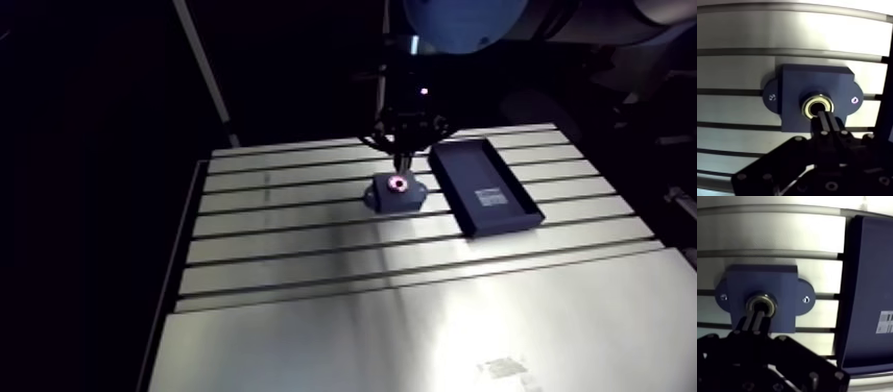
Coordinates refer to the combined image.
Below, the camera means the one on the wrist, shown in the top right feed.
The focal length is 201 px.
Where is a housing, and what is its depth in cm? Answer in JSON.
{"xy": [793, 86], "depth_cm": 20.4}
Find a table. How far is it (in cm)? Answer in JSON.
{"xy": [700, 67], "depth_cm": 21.9}
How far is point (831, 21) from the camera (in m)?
0.197
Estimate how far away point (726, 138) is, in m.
0.266
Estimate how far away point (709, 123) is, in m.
0.260
